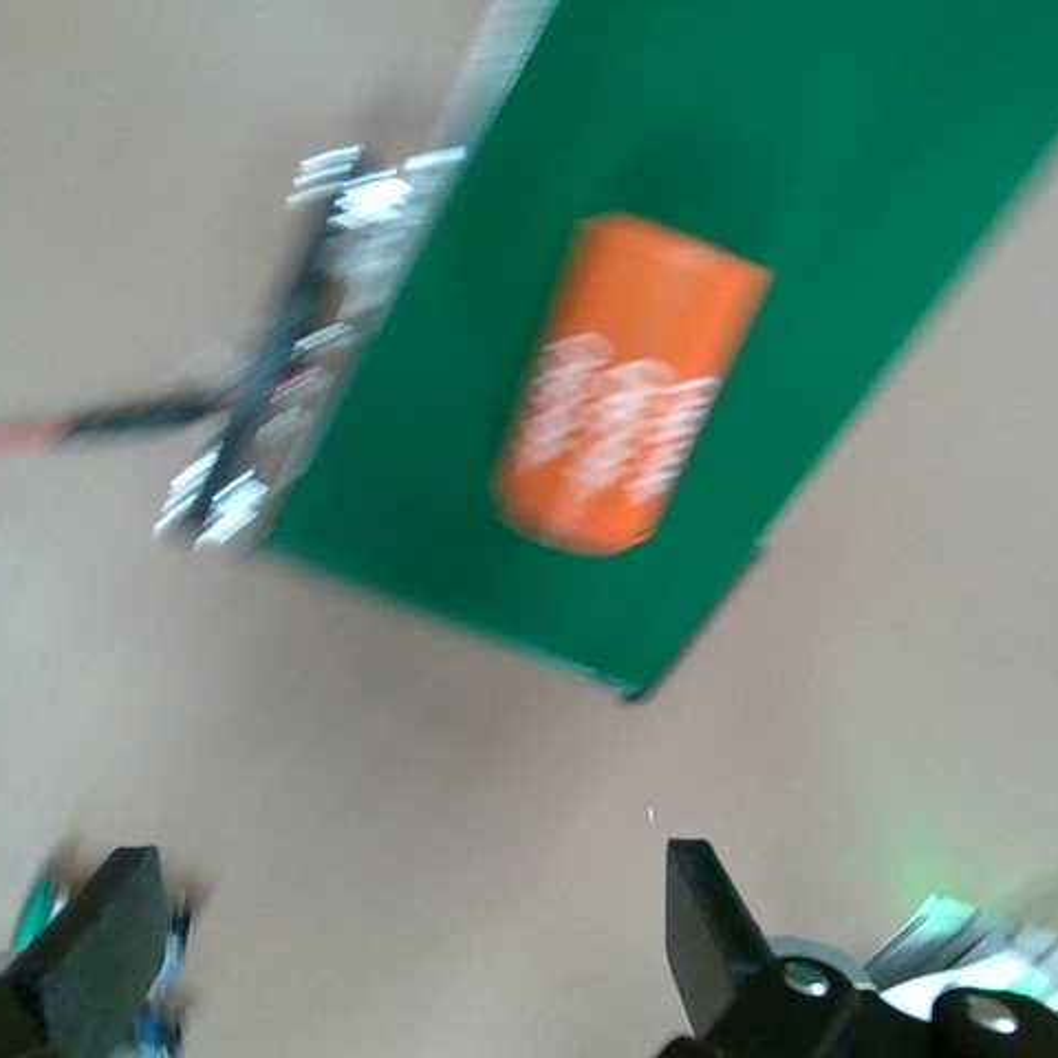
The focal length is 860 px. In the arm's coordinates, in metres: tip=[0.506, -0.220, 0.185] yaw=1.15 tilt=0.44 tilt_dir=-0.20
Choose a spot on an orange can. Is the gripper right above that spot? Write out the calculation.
Orange can: pixel (655, 307)
Spot straight below the gripper: (399, 535)
Offset right in the picture ≈ 0.067 m
Offset up in the picture ≈ 0.079 m
Picture right, in the arm's axes = (cos(yaw), sin(yaw)) = (cos(1.15), sin(1.15)) = (0.408, 0.913)
Picture up, in the arm's axes = (-sin(yaw), cos(yaw)) = (-0.913, 0.408)
Move = offset right * picture right + offset up * picture up = 0.067 * (0.408, 0.913) + 0.079 * (-0.913, 0.408) = (-0.045, 0.093) m
Target = tip + move = (0.506, -0.220) + (-0.045, 0.093) = (0.461, -0.127) m
Distance to move = sqrt((-0.045)^2 + 0.093^2) = 0.103 m
Lined up (within 0.02 m)? 0.103 >= 0.02, so no
